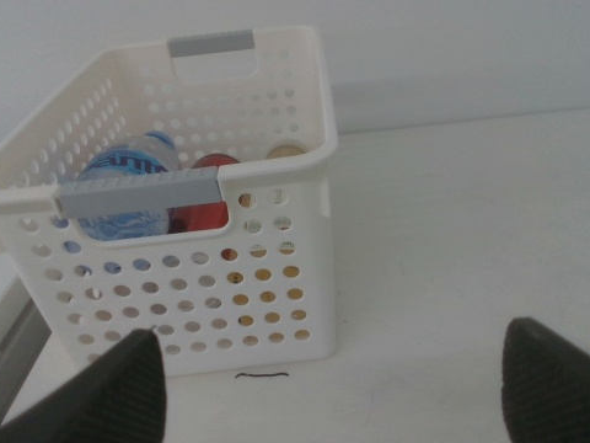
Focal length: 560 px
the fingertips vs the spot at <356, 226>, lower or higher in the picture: lower
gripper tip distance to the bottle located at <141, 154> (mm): 285
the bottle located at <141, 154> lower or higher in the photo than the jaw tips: higher
